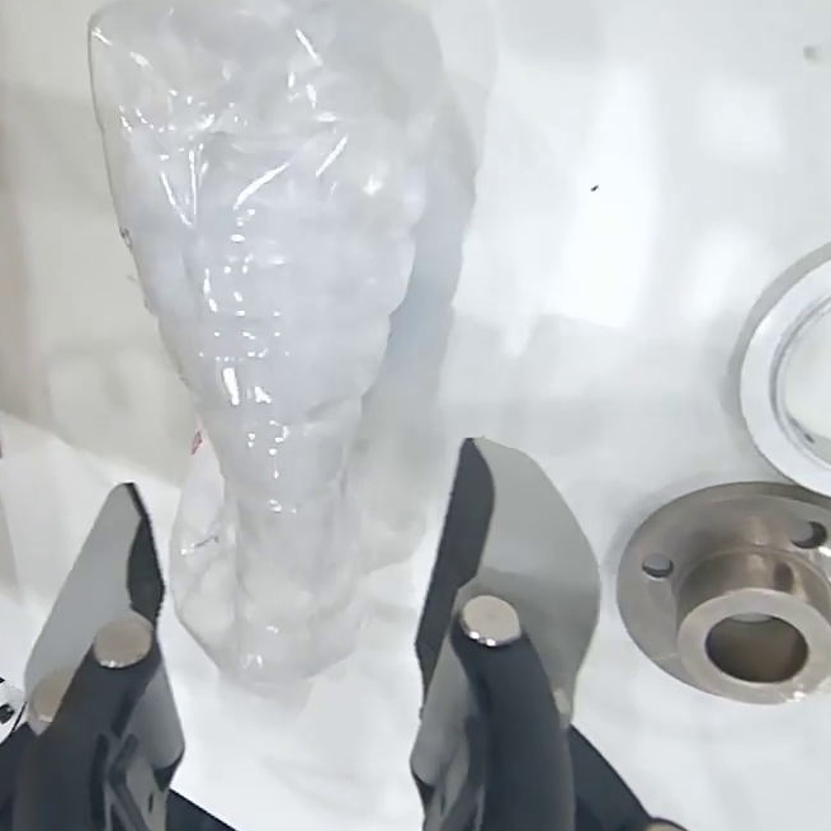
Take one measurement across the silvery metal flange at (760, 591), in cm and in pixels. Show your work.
Real span ~ 4.8 cm
Edge pixels: (760, 482), (760, 703)
Span in the image = 703 - 482 = 221 px
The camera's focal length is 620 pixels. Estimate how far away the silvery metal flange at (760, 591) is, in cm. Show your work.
Depth = focal length * real span / span in the image = 620 * 4.8 / 221 = 13.5 cm
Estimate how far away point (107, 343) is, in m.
0.217
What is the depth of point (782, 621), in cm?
13.2
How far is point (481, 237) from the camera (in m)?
0.141
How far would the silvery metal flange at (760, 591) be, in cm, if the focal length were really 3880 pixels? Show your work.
Depth = focal length * real span / span in the image = 3880 * 4.8 / 221 = 84.3 cm
